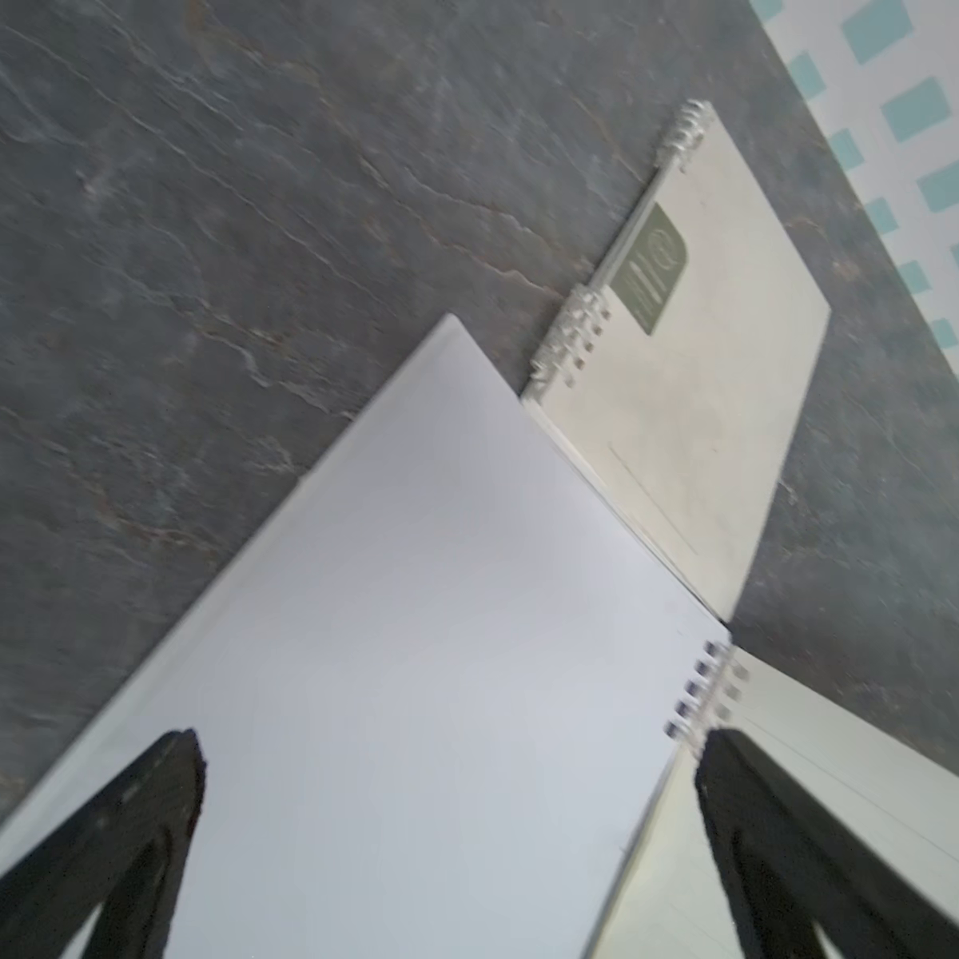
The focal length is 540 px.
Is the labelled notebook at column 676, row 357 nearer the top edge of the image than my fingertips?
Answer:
yes
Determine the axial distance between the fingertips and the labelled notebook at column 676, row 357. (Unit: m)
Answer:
0.193 m
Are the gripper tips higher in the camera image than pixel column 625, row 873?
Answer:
yes
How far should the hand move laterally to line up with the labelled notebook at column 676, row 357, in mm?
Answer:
right 115 mm
